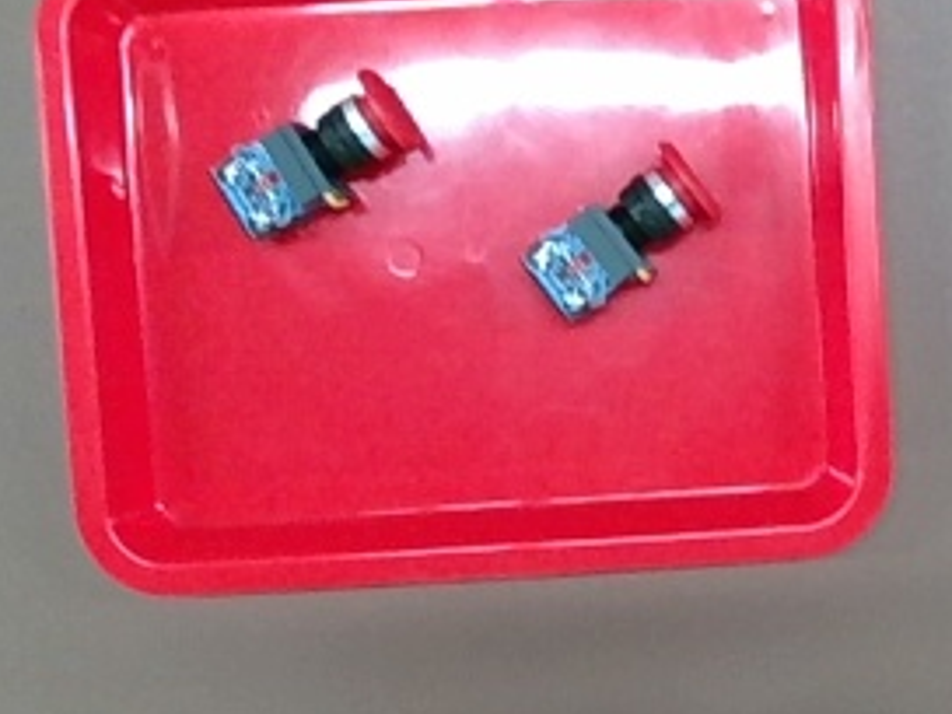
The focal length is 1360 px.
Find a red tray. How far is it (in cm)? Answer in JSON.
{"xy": [344, 404], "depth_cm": 57.3}
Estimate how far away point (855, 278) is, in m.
0.547
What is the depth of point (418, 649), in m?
0.579
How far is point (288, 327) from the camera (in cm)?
57.1
